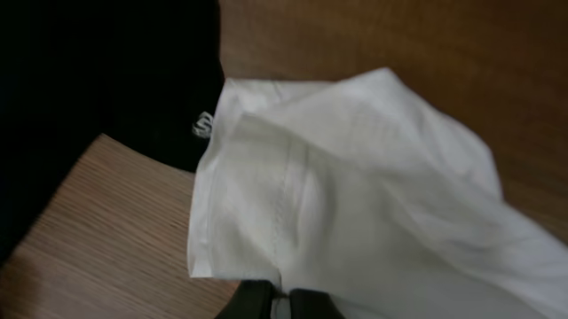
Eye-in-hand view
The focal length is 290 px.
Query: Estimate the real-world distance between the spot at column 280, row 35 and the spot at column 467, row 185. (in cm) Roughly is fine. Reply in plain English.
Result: Best guess: 16 centimeters.
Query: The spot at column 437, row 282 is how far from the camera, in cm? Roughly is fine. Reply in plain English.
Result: That's 16 centimeters.
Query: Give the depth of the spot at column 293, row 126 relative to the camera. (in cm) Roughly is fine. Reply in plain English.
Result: Depth: 18 centimeters.
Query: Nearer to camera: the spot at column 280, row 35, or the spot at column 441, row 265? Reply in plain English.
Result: The spot at column 441, row 265.
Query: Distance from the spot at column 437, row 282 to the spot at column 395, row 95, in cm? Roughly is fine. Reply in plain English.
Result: About 11 centimeters.
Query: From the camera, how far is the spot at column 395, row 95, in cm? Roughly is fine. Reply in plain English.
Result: The depth is 17 centimeters.
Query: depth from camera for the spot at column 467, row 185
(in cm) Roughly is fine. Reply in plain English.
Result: Close to 18 centimeters.
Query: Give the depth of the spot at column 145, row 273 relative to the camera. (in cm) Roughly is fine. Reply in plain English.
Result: Maybe 19 centimeters.
